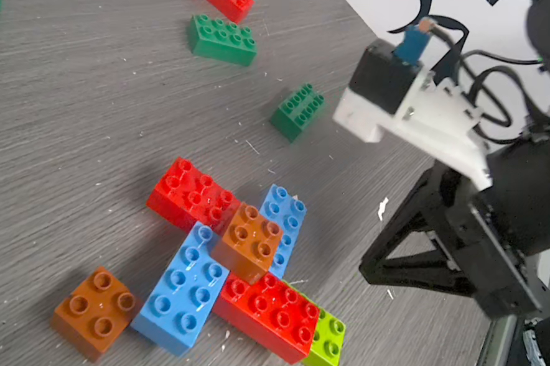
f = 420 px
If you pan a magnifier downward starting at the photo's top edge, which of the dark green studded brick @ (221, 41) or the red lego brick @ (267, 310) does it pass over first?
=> the dark green studded brick
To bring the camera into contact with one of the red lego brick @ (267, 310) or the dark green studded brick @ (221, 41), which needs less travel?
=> the red lego brick
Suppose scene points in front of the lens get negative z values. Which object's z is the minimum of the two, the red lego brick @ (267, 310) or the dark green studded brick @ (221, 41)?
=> the dark green studded brick
